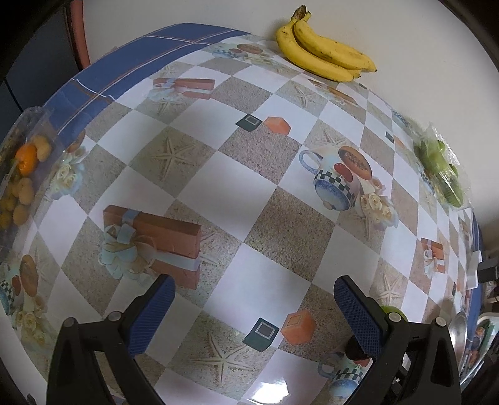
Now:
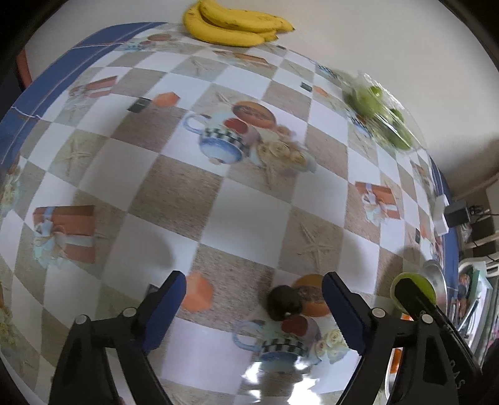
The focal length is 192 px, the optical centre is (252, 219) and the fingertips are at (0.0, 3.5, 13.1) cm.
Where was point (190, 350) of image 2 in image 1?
[280, 377]
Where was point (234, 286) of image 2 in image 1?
[331, 323]
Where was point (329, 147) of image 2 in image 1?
[406, 203]
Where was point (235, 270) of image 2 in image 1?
[334, 310]
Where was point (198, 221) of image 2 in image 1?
[313, 263]
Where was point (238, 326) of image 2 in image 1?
[325, 357]
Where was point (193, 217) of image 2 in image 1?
[309, 258]
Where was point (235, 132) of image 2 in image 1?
[344, 179]
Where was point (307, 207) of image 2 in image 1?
[389, 259]
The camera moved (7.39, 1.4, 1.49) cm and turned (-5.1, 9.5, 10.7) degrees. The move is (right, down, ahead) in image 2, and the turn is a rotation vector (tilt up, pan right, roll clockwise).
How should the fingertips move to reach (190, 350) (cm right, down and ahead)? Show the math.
In image 1: (280, 377)
Lens distortion: too large to triangulate
Estimated depth ≈ 12.0 cm
Right of the camera ≈ -4.9 cm
Down from the camera ≈ 10.3 cm
Offset = (right, down, depth) − fingertips = (-4.9, 10.3, 12.0) − (0.0, 3.5, 13.1) = (-4.9, 6.8, -1.1) cm
Between the fingers? no
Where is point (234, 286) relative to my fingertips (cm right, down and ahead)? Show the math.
In image 1: (331, 323)
Lens distortion: too large to triangulate
Estimated depth ≈ 14.5 cm
Right of the camera ≈ -1.5 cm
Down from the camera ≈ 5.3 cm
Offset = (right, down, depth) − fingertips = (-1.5, 5.3, 14.5) − (0.0, 3.5, 13.1) = (-1.5, 1.8, 1.4) cm
Between the fingers? no
